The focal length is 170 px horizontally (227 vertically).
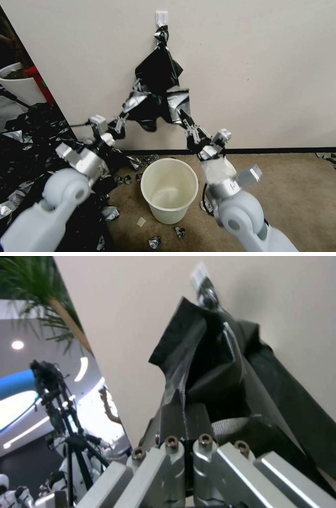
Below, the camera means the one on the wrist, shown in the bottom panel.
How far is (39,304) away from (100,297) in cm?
85.5

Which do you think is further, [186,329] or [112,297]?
[112,297]

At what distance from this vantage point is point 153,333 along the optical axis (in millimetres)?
594

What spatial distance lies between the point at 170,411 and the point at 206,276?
1.311 ft

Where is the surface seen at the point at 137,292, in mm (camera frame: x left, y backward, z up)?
(107, -602, 243)

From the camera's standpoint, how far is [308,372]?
1.254 ft

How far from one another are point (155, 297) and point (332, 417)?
1.731 ft

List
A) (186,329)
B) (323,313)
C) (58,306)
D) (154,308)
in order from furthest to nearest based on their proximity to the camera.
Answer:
(58,306) → (154,308) → (323,313) → (186,329)

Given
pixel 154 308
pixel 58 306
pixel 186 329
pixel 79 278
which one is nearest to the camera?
pixel 186 329

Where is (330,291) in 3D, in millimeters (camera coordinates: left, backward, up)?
(-324, -334, 137)

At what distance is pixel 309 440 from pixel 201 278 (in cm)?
39.1

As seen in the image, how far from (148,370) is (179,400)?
517 mm

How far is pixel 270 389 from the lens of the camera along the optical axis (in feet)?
1.260

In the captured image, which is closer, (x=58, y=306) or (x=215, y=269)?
(x=215, y=269)

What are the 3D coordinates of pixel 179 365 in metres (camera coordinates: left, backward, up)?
(-0.010, -0.149, 0.011)

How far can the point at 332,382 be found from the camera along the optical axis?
362 mm

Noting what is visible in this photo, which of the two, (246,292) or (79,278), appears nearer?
(246,292)

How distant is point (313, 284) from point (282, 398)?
0.186 metres

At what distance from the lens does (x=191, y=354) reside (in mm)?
144

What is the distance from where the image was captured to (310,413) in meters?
0.369

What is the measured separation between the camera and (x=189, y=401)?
0.134m

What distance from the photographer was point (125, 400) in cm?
75.9

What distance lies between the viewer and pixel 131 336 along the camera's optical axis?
661 millimetres
